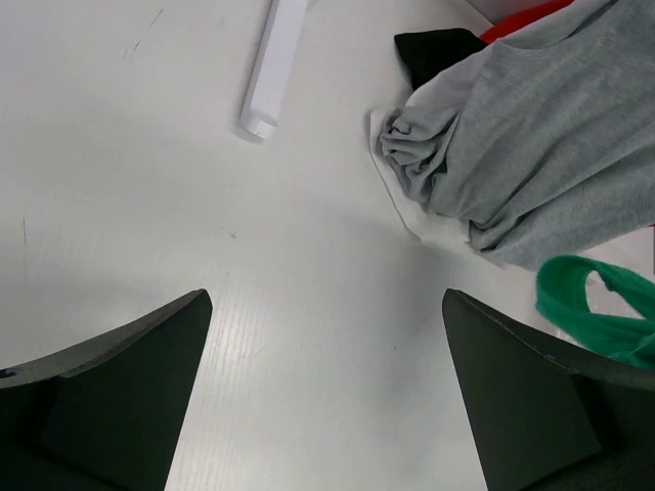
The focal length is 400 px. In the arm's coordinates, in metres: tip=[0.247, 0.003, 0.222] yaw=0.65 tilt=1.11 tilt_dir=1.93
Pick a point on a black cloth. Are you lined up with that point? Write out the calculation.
Black cloth: pixel (433, 51)
Going straight down, the gripper lands at: (197, 305)
Offset right in the picture ≈ 0.255 m
Offset up in the picture ≈ 0.305 m
Picture right, in the arm's axes = (cos(yaw), sin(yaw)) = (cos(0.65), sin(0.65)) = (0.796, 0.605)
Picture up, in the arm's axes = (-sin(yaw), cos(yaw)) = (-0.605, 0.796)
Move = offset right × picture right + offset up × picture up = 0.255 × (0.796, 0.605) + 0.305 × (-0.605, 0.796) = (0.018, 0.397) m
Goal = tip + move = (0.247, 0.003) + (0.018, 0.397) = (0.265, 0.400) m
Length of the move = √(0.018² + 0.397²) = 0.397 m
Lined up (within 0.02 m)? 0.397 ≥ 0.02, so no
